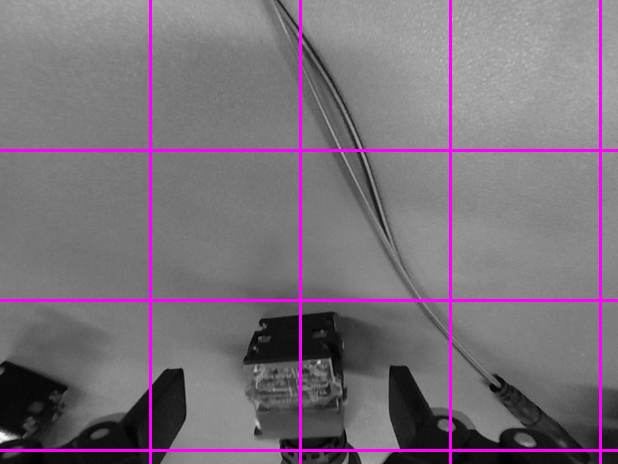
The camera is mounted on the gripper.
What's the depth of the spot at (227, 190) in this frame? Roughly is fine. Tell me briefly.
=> Looks like 5 inches.
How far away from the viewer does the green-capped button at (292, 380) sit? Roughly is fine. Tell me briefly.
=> Depth: 5 inches.
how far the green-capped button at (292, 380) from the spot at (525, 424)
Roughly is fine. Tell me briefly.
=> Somewhere around 4 inches.
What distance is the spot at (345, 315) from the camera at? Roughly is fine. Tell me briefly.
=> 6 inches from the camera.
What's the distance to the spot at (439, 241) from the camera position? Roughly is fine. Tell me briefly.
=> It's 6 inches away.
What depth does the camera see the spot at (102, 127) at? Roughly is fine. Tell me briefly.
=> The camera is 5 inches from the spot at (102, 127).
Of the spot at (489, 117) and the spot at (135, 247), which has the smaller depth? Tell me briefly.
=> The nearer one is the spot at (489, 117).
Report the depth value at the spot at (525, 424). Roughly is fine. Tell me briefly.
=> The camera is 7 inches from the spot at (525, 424).
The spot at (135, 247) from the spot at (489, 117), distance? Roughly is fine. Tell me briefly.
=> I get 6 inches.
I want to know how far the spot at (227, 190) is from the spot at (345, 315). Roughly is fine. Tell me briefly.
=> About 3 inches.
